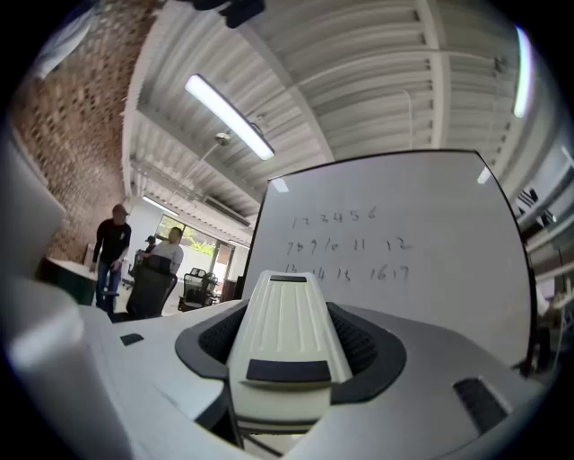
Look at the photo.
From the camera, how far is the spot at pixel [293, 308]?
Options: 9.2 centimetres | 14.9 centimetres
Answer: 9.2 centimetres
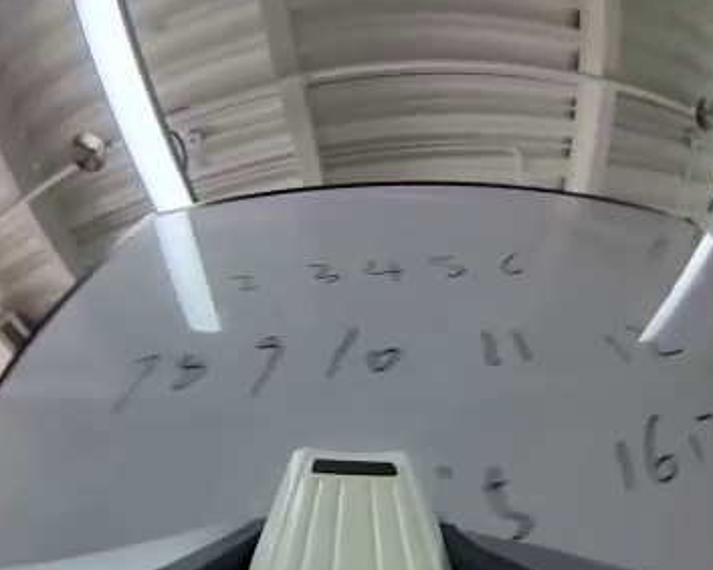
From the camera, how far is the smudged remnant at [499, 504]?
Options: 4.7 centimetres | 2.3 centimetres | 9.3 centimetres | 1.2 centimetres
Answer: 9.3 centimetres
